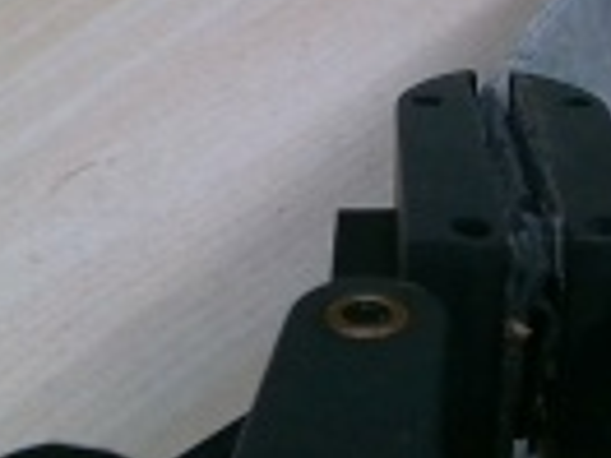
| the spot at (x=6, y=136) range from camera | 18 centimeters. |
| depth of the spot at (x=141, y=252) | 17 centimeters. |
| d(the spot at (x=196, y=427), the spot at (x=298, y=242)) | 3 centimeters. |
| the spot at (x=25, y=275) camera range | 17 centimeters. |
